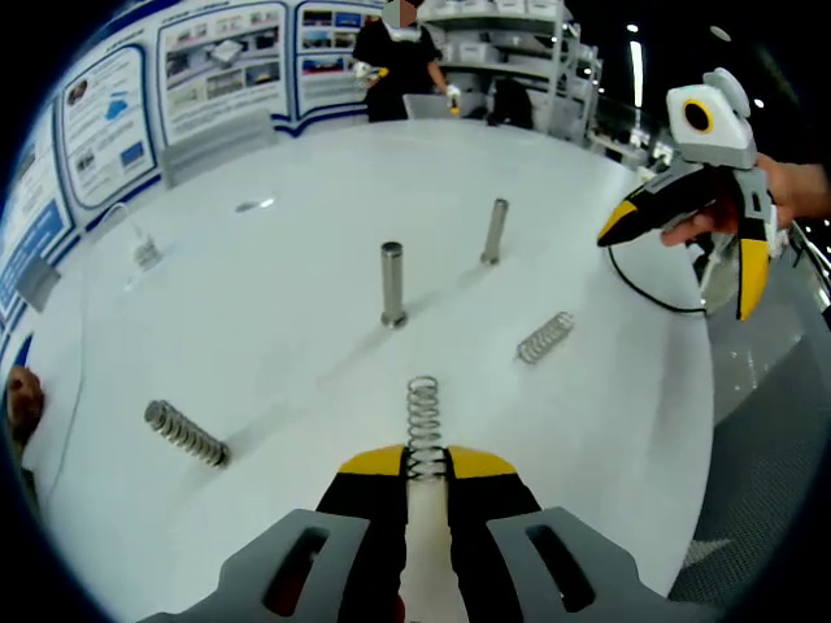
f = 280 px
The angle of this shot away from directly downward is 45 deg.
